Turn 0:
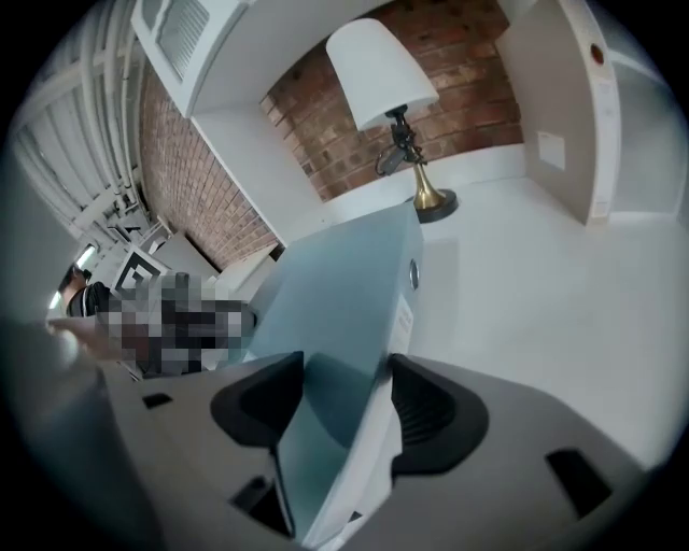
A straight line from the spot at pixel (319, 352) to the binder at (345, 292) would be 4.5 centimeters long.
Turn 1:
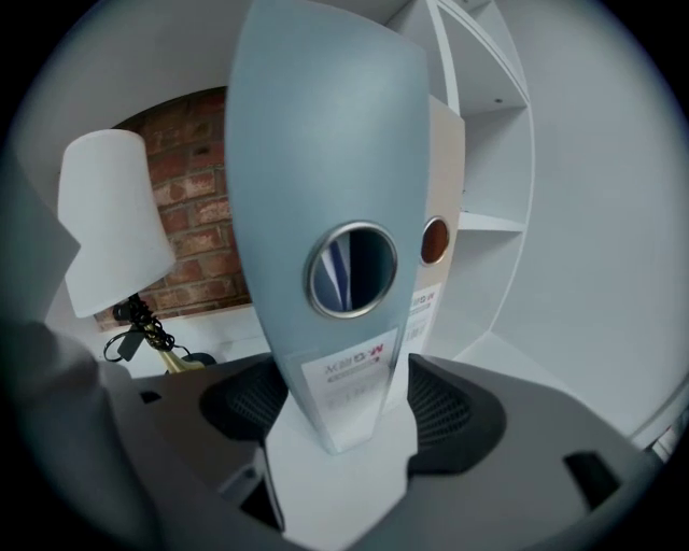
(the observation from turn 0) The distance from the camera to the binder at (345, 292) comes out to 11.5 centimeters.
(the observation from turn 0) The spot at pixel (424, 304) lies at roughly 19.2 centimeters from the camera.
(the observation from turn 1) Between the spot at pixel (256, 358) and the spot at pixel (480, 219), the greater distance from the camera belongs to the spot at pixel (480, 219).
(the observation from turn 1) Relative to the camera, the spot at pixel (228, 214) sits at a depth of 28.9 centimeters.
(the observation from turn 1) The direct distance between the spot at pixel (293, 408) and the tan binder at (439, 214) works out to 29.6 centimeters.
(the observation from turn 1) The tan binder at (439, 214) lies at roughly 8.2 centimeters from the camera.
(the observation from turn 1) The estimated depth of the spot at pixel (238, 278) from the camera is 34.5 centimeters.
